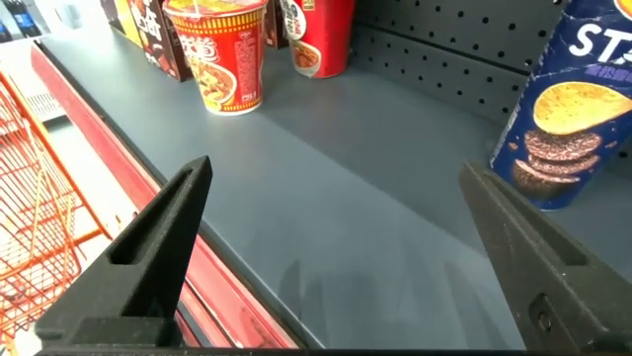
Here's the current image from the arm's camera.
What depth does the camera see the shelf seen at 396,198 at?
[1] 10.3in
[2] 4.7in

[1] 10.3in

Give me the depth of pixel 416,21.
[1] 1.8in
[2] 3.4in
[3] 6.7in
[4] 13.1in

[4] 13.1in

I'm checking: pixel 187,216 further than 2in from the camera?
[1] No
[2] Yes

[2] Yes

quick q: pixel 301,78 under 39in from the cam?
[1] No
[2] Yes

[2] Yes

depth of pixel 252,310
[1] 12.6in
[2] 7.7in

[2] 7.7in

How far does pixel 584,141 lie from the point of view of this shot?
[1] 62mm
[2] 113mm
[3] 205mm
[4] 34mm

[3] 205mm

